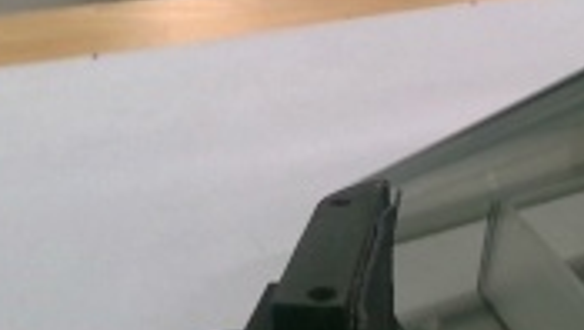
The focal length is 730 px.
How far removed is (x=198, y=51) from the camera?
1.187 feet

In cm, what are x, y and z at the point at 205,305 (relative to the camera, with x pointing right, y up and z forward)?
(-2.6, -4.4, 23.1)

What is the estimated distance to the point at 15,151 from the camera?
0.299 m

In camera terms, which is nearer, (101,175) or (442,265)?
(442,265)

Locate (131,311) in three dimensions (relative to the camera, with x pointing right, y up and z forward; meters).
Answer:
(-0.047, -0.045, 0.231)

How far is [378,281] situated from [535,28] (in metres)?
0.329

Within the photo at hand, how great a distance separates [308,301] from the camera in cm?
7.9

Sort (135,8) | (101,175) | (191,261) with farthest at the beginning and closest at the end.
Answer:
(135,8) → (101,175) → (191,261)

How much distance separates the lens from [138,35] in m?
0.423

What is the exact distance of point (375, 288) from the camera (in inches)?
3.52

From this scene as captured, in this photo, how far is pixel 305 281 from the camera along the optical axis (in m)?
0.084

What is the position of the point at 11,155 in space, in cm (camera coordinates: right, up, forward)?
(-10.2, 0.2, 29.8)

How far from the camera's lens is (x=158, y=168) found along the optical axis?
0.947 ft

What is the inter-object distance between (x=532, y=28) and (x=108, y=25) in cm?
23.1

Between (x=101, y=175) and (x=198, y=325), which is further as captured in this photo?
(x=101, y=175)

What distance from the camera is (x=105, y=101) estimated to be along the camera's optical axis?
0.328 meters

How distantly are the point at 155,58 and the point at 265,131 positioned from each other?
0.079m

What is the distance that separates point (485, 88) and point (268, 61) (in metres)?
0.102

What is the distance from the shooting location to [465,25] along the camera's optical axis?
38.7 centimetres

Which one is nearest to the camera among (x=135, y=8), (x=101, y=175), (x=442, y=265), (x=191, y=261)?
(x=442, y=265)

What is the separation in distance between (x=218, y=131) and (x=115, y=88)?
0.056m
